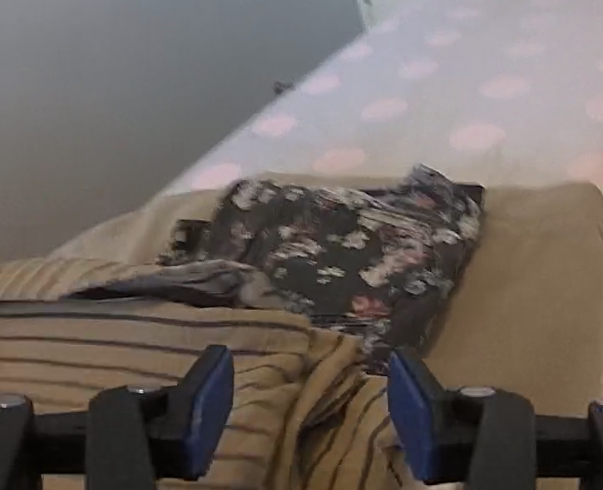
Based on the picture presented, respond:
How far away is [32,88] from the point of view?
4.686ft

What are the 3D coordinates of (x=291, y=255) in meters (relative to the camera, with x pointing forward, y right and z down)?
(0.461, -0.007, 0.008)

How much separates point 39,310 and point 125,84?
1.529 m

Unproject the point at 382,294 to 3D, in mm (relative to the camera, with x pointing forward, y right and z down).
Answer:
(404, 53, 32)

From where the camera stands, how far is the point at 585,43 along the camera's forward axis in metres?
0.905

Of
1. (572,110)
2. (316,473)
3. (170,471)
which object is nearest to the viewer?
(170,471)

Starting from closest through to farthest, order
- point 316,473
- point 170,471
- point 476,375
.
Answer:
1. point 170,471
2. point 316,473
3. point 476,375

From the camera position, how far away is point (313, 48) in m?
2.335

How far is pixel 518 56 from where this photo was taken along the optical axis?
3.034 feet

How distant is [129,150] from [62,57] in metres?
0.343

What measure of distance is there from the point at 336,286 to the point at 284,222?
3.80 inches

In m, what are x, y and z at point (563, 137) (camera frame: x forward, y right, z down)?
(0.693, 0.315, -0.127)

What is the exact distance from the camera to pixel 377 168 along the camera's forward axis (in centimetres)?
75.3

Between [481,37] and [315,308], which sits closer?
[315,308]

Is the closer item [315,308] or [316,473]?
[316,473]

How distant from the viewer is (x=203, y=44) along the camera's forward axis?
73.78 inches

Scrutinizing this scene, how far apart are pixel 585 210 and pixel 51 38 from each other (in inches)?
55.38

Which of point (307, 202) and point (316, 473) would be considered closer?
point (316, 473)

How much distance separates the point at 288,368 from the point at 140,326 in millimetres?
63

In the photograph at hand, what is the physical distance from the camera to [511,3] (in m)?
1.167

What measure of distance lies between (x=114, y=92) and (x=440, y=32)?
0.940m

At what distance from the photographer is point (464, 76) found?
0.915m

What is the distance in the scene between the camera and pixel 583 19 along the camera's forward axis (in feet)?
3.251
